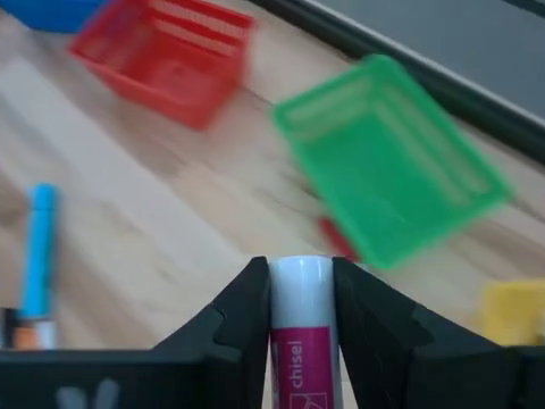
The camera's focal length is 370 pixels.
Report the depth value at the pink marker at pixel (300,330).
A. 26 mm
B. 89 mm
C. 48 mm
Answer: B. 89 mm
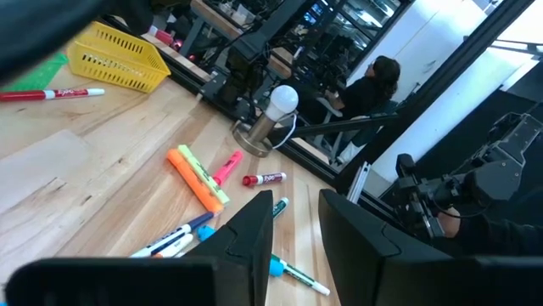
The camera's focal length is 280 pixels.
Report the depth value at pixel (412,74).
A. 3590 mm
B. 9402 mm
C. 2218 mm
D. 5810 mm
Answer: A. 3590 mm
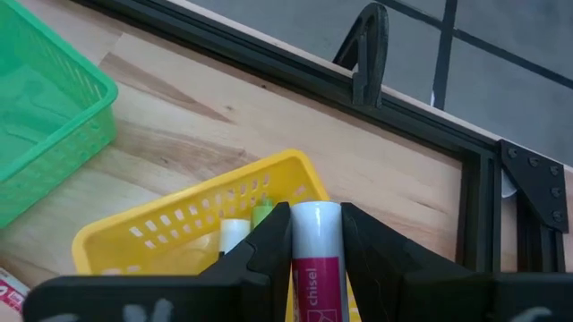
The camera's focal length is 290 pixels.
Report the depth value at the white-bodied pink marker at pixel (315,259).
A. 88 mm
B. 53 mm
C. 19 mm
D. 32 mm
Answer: A. 88 mm
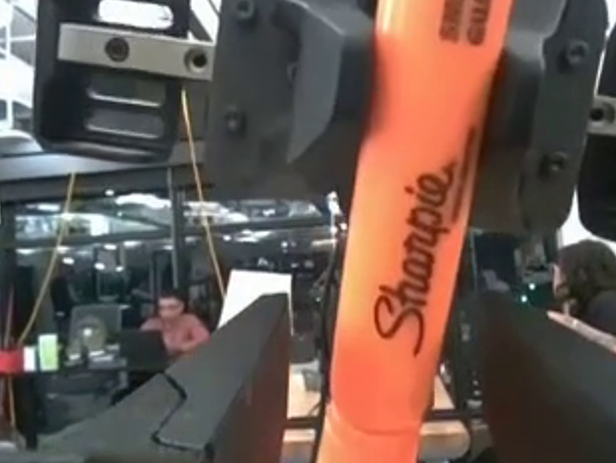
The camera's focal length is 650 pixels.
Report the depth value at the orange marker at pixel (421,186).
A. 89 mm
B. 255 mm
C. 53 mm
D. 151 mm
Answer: A. 89 mm
